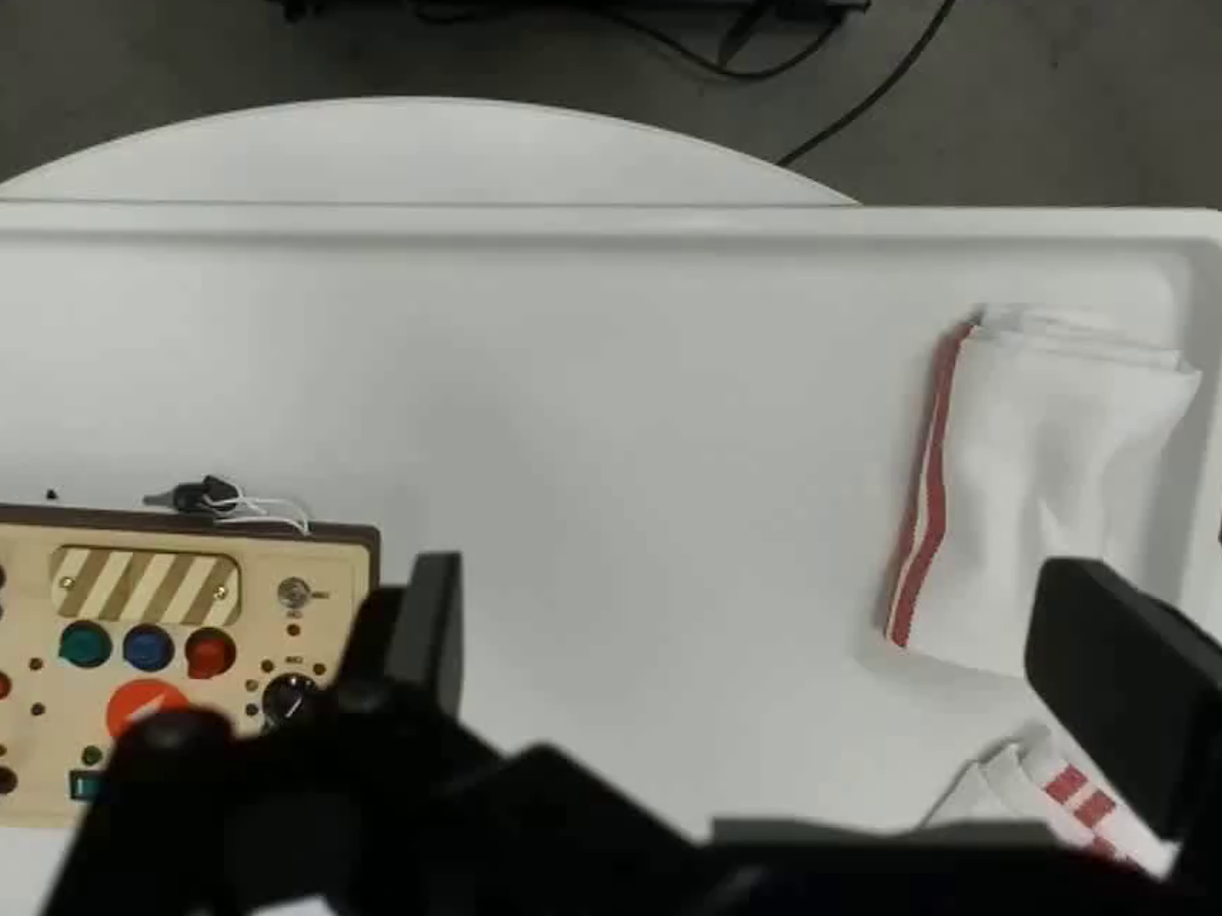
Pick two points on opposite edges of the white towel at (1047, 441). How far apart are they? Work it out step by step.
Actual size ≈ 16.4 cm
Edge pixels: (986, 668), (1082, 315)
Size in pixels = √((1082 - 986)² + (668 - 315)²) = 366 px
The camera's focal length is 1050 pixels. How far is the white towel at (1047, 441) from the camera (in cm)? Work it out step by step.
Depth = focal length × actual size / size in pixels = 1050 × 16.4 / 366 = 47.0 cm
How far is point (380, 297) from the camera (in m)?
0.468
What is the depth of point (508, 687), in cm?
51.2
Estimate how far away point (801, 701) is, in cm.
51.4
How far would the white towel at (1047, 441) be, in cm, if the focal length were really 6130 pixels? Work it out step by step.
Depth = focal length × actual size / size in pixels = 6130 × 16.4 / 366 = 274.7 cm
